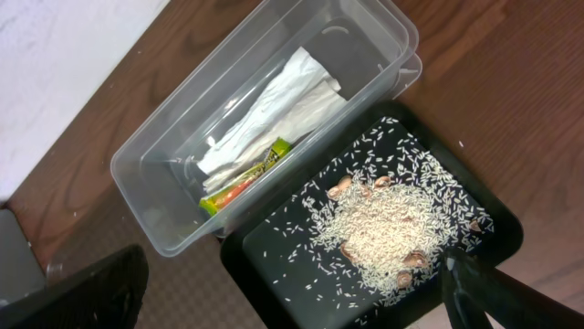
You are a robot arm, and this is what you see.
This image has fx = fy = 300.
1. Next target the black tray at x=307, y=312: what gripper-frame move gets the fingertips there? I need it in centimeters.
2.0 centimetres to the right, then 23.9 centimetres down, then 17.7 centimetres forward
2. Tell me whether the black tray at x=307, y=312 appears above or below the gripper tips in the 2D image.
below
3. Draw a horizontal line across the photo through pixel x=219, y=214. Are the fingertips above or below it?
below
